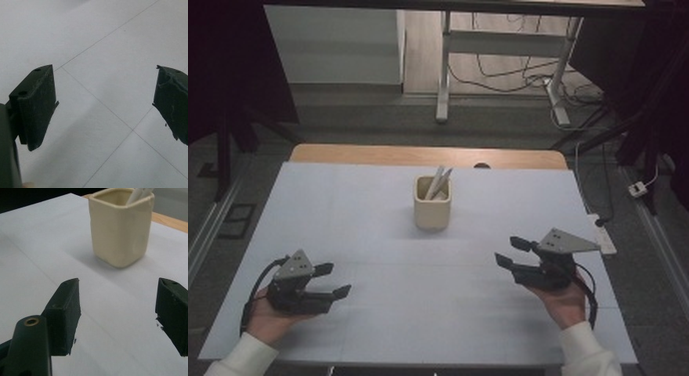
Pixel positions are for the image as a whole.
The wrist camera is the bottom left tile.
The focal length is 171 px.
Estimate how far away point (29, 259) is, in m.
0.330
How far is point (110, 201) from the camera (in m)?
0.294
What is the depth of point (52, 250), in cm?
34.9
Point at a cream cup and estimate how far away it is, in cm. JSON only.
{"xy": [120, 226], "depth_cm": 23.5}
